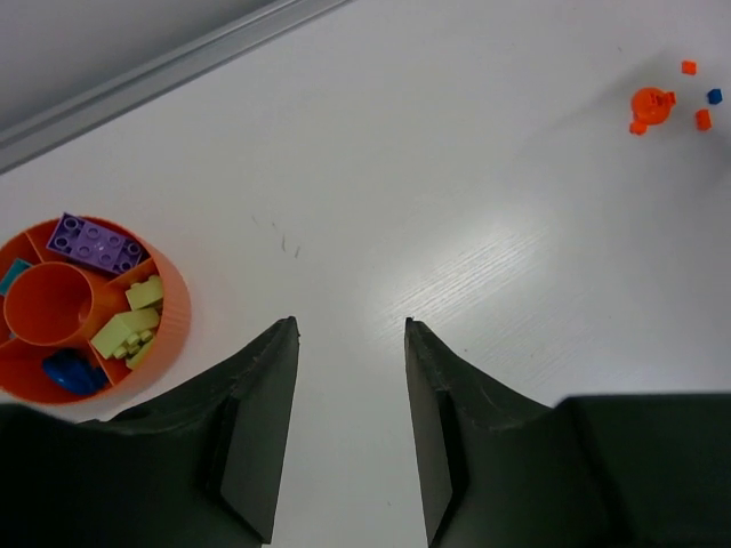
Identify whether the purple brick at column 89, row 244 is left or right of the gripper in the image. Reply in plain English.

Left!

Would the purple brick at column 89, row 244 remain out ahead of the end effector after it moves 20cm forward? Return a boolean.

False

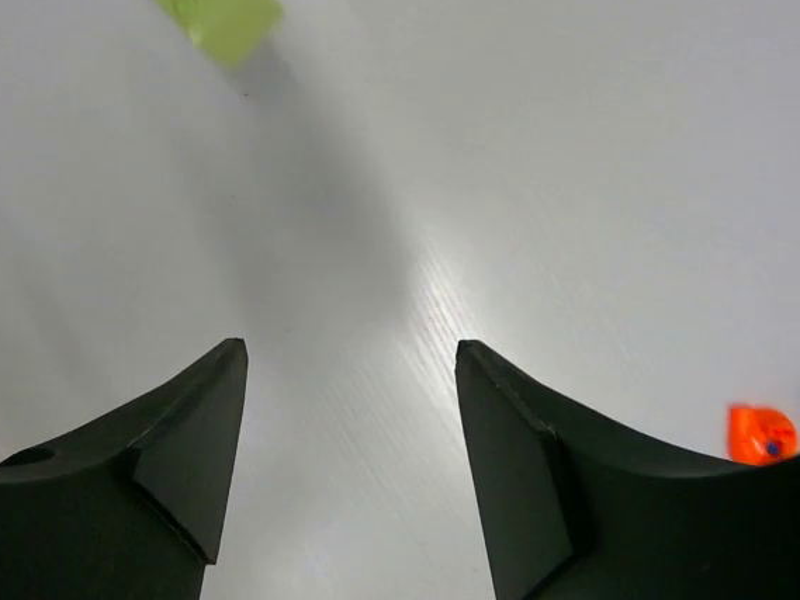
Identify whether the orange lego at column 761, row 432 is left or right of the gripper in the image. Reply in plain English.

Right!

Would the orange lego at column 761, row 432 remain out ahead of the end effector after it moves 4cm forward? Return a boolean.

True

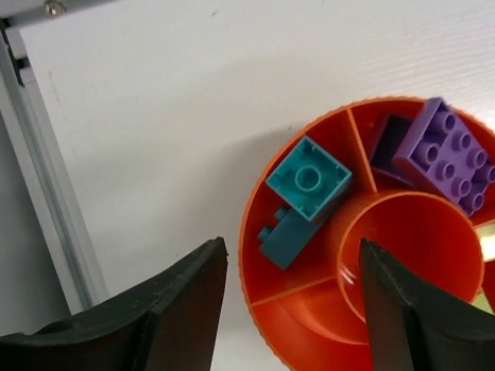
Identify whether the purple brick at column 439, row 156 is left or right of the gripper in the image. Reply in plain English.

Right!

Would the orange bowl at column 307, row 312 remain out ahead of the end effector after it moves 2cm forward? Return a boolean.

True

